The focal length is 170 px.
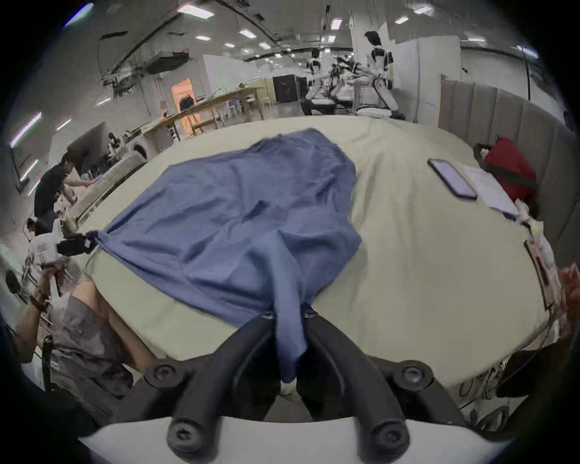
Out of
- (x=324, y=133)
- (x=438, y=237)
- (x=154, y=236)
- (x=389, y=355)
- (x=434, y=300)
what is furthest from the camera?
(x=324, y=133)

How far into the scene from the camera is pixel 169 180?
0.434 metres

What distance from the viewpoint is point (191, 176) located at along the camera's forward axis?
1.341 ft

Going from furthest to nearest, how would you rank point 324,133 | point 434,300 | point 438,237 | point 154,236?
point 324,133, point 154,236, point 438,237, point 434,300

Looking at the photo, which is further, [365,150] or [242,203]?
[365,150]

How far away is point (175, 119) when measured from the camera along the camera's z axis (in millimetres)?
1545

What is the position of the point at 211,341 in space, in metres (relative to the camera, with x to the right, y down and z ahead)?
(-0.082, 0.113, 0.142)

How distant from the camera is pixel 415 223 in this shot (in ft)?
0.687

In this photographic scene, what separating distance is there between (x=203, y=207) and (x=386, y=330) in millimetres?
328

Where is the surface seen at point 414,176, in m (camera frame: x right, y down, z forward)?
(0.268, -0.120, 0.293)

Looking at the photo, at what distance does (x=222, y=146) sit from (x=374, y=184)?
61.3 cm

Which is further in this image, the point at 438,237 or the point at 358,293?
the point at 438,237

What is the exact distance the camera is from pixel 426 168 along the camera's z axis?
0.314 metres

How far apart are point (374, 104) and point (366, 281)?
5637 mm

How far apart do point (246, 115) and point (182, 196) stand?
175.8cm

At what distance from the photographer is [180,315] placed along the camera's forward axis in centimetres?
16.2

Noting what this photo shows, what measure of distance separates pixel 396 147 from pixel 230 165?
0.475m

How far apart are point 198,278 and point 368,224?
0.758ft

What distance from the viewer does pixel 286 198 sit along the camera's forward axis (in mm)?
268

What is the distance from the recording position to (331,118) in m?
0.763

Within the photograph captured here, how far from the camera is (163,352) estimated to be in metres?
0.128

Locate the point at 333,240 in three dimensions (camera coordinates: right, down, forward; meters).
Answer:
(0.047, 0.009, 0.183)

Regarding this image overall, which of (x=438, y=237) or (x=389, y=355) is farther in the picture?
(x=438, y=237)
